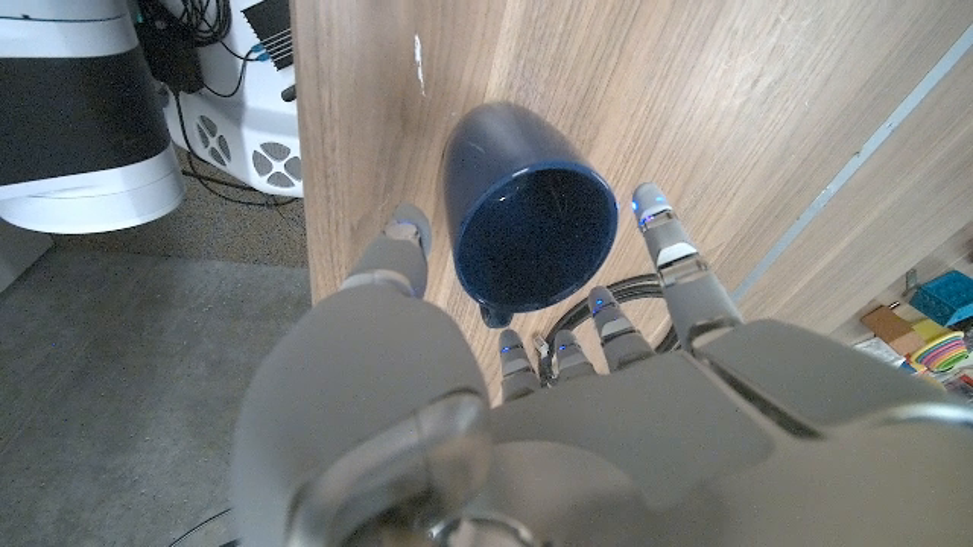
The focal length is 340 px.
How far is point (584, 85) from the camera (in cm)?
22.0
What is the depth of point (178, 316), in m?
1.07
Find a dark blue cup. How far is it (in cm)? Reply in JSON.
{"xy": [532, 207], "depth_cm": 23.7}
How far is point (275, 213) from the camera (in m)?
1.23
